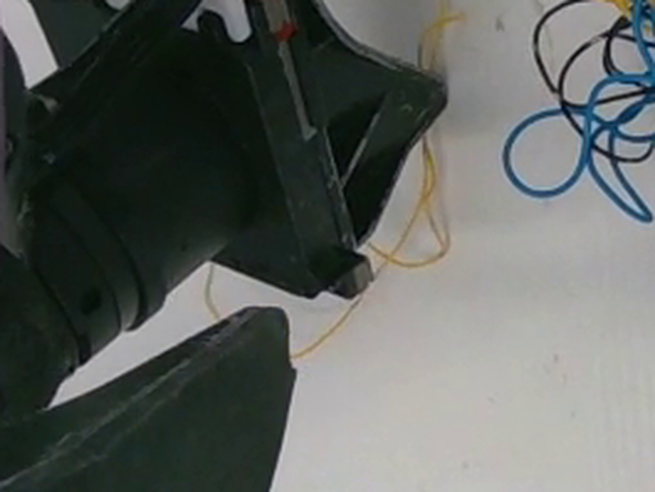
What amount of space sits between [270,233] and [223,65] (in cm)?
5.0

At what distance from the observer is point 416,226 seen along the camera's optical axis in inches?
15.20

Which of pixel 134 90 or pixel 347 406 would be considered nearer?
pixel 134 90

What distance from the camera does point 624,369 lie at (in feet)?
1.105

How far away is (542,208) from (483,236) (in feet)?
0.087

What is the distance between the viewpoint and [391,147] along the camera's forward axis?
33.8 centimetres

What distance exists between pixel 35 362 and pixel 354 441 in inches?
8.17

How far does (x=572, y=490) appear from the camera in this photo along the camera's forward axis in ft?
1.180

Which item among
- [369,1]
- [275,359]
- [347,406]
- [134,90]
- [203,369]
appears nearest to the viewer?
[203,369]

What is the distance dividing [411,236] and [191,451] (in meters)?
0.271

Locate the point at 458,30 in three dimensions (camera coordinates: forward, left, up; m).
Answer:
(0.359, -0.044, 0.072)

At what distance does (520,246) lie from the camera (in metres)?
0.357

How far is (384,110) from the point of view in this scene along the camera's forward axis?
328mm

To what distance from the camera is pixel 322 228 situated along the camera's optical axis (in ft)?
0.926

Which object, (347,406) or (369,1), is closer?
(369,1)

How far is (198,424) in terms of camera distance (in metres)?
0.124

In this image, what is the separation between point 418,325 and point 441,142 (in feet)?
0.224

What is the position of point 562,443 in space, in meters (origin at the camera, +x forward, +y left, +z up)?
(0.358, -0.079, -0.067)

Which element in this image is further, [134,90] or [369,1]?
[369,1]

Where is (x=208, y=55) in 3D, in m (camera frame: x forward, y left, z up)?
(0.255, 0.025, 0.043)

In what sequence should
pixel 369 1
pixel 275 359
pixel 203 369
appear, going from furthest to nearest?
pixel 369 1 > pixel 275 359 > pixel 203 369

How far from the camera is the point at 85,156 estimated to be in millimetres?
249
